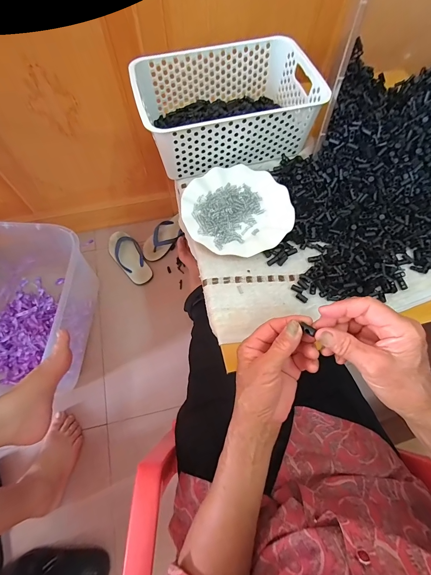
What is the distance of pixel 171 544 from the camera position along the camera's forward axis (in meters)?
0.380

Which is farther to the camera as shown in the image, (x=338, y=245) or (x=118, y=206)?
(x=118, y=206)

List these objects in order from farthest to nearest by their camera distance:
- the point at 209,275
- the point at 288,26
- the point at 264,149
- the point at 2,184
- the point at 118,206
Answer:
the point at 118,206 → the point at 2,184 → the point at 288,26 → the point at 264,149 → the point at 209,275

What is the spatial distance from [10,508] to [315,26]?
1223mm

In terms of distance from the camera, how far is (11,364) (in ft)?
2.702

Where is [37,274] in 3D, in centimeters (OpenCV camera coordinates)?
(-61.5, -4.4, 96.2)

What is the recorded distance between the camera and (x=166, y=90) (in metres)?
0.542

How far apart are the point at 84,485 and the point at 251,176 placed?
0.850 m

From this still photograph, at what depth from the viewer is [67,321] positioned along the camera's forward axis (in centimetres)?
85.3

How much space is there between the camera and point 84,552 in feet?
2.226

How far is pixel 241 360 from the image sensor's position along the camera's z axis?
31.2cm

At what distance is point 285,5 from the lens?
0.563 meters

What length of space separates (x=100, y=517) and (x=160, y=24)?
113.4cm

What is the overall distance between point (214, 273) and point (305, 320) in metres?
0.181

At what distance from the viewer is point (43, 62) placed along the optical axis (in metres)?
0.570

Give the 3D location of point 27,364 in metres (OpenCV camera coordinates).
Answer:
(-0.548, 0.225, 0.809)

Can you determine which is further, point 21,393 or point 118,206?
point 118,206

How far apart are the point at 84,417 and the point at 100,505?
220mm

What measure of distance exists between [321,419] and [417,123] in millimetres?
513

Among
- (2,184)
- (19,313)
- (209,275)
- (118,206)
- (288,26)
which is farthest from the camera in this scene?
(118,206)

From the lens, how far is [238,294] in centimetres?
42.8

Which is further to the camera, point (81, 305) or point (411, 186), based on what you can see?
point (81, 305)

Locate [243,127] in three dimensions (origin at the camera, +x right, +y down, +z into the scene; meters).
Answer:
(0.044, -0.258, 0.448)
